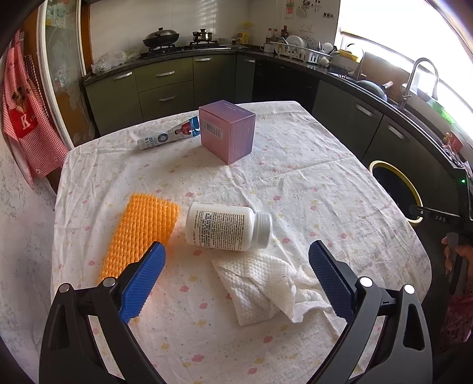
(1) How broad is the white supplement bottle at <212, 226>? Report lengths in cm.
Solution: roughly 4.4 cm
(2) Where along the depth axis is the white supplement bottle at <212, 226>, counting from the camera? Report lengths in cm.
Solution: roughly 16.9 cm
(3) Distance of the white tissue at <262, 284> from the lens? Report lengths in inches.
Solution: roughly 6.3 in
